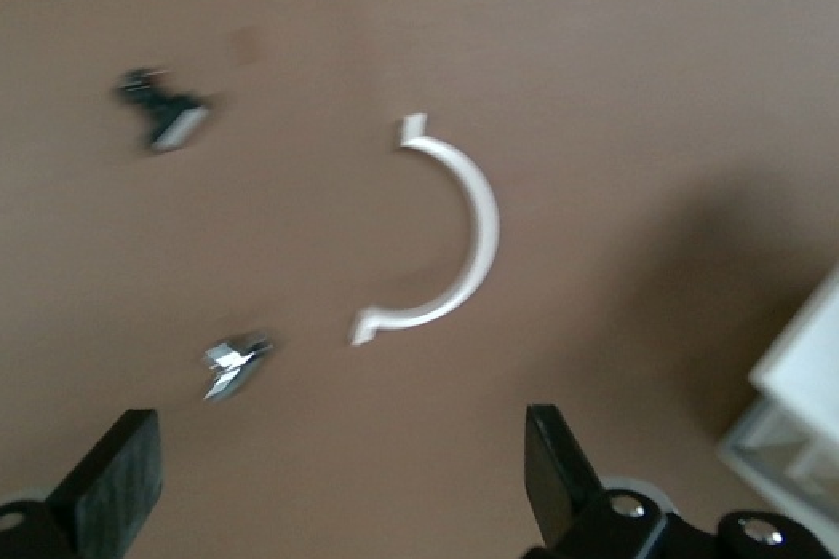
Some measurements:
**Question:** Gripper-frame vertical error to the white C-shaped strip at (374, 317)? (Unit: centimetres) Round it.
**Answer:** down 8 centimetres

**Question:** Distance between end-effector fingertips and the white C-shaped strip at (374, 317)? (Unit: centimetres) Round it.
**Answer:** roughly 36 centimetres

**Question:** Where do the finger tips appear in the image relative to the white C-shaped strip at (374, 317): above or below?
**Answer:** below

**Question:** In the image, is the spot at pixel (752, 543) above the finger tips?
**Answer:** no

